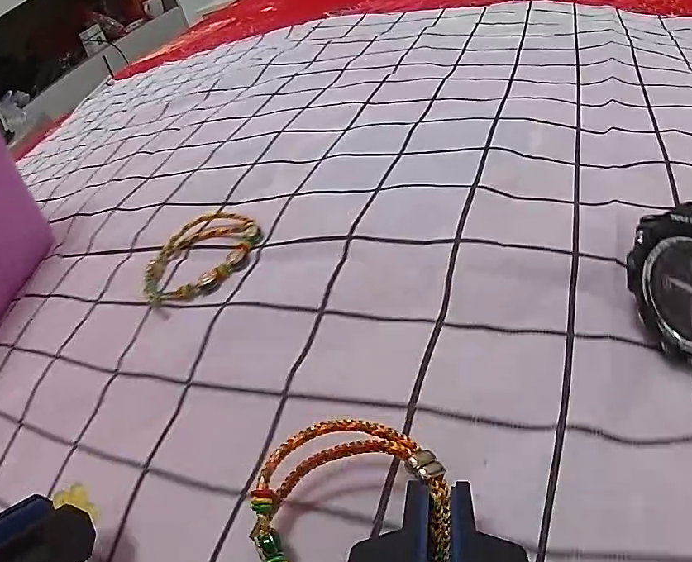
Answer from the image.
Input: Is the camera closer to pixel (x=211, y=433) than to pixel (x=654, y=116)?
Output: yes
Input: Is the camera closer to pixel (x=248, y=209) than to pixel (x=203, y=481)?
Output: no
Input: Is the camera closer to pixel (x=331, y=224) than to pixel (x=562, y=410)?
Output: no
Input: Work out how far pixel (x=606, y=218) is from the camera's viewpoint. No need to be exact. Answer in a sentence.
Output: I'd estimate 198mm.
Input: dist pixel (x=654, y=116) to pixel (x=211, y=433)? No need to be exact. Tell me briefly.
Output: Roughly 289mm.
